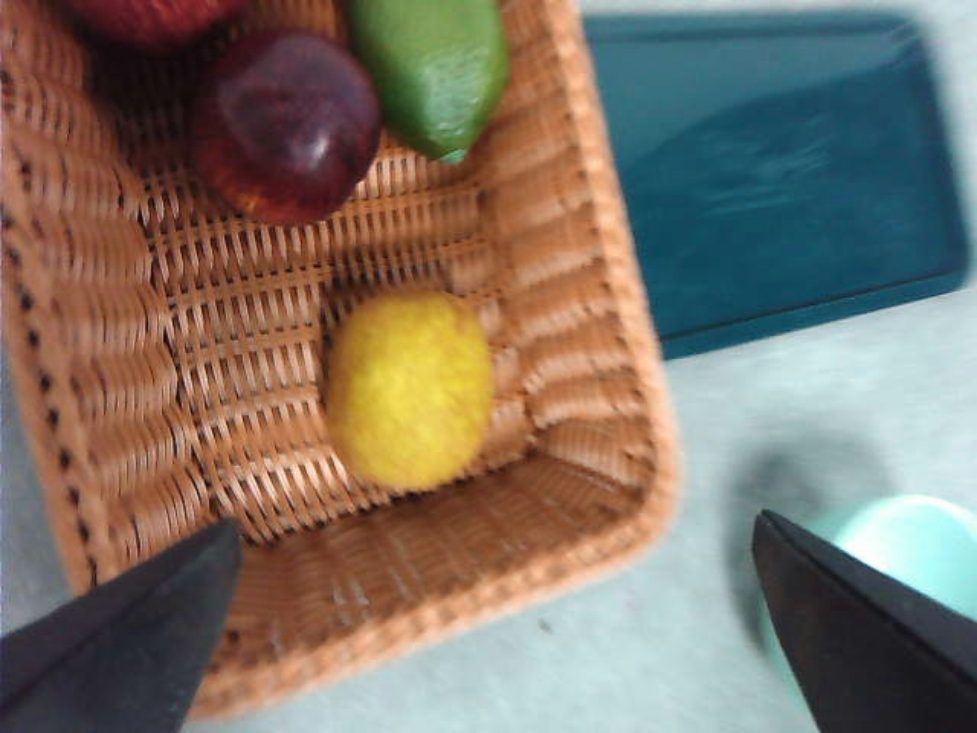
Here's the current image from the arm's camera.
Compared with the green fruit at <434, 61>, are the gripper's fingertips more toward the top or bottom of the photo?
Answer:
Bottom.
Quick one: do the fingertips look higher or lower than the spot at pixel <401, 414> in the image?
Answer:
Lower.
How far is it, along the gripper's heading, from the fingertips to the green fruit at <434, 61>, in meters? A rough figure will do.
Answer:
0.15 m.
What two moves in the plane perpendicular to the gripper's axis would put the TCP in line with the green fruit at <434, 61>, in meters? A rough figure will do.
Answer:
Left by 0.02 m, up by 0.09 m.
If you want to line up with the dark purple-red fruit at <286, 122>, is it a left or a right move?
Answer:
Left.
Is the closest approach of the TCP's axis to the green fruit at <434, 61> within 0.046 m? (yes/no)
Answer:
No.
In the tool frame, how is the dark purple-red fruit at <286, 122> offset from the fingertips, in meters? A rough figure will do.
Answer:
Left by 0.07 m, up by 0.07 m, forward by 0.12 m.
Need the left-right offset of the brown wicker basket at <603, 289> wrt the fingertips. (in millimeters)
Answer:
Right by 37 mm.
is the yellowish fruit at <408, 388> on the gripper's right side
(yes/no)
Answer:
No.
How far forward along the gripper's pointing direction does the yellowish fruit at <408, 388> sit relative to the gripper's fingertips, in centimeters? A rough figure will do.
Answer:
11 cm.
